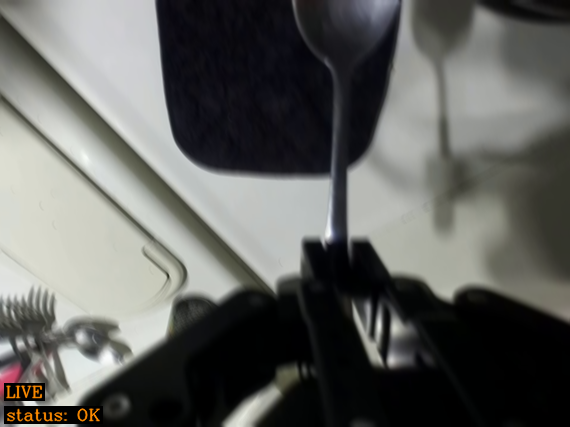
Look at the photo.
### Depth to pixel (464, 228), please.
0.401 metres

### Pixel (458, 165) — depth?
0.370 metres

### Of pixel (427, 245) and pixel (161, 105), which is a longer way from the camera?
Pixel (427, 245)

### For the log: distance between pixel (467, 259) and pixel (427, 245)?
0.039 metres

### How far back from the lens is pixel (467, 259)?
0.410 metres

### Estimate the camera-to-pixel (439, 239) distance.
0.405 metres

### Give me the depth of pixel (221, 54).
0.287 metres

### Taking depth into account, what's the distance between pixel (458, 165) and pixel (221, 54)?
0.214 metres

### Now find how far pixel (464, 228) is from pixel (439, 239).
0.023 metres

